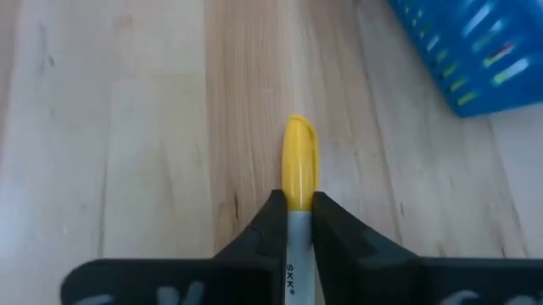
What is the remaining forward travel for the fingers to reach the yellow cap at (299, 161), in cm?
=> 0.6 cm forward.
